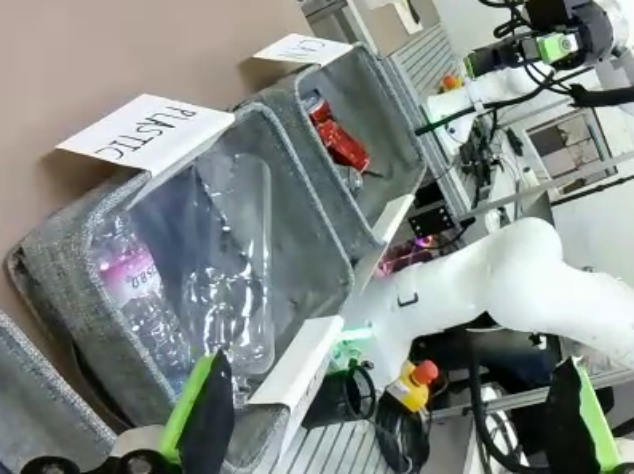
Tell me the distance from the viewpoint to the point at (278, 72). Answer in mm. 777 mm
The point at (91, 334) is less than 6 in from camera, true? No
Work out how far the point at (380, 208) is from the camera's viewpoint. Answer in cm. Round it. 81 cm
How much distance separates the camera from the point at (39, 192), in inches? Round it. 17 in
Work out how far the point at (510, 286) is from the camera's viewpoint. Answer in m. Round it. 0.76 m
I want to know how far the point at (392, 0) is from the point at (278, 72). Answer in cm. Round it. 133 cm
